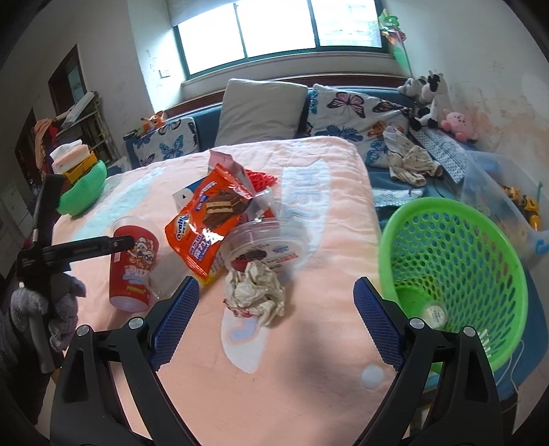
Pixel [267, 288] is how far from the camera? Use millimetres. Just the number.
197
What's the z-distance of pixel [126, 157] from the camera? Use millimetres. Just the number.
1521
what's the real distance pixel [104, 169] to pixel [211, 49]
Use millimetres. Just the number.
1830
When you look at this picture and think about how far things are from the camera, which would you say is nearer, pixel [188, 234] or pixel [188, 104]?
pixel [188, 234]
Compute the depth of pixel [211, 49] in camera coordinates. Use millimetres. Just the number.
1544
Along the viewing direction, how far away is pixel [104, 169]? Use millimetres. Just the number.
584
